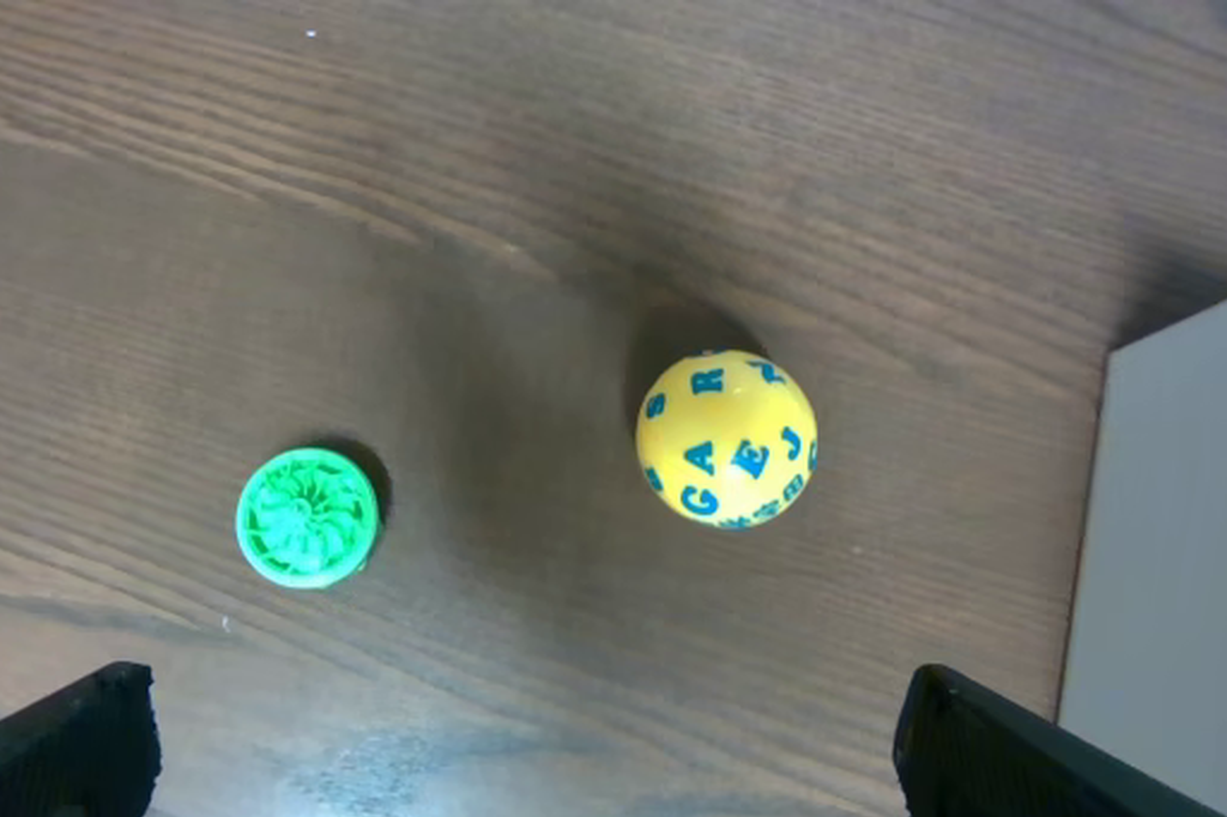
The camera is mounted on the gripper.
> the green disc toy, width
1) 0.4 in
2) 1.0 in
3) 4.3 in
4) 2.0 in
4
> What's the range from the camera to the yellow lettered ball?
1) 2.6 in
2) 10.3 in
3) 20.3 in
4) 5.2 in
2
> Find the distance between the green disc toy and the camera.
1) 16.4 in
2) 11.3 in
2
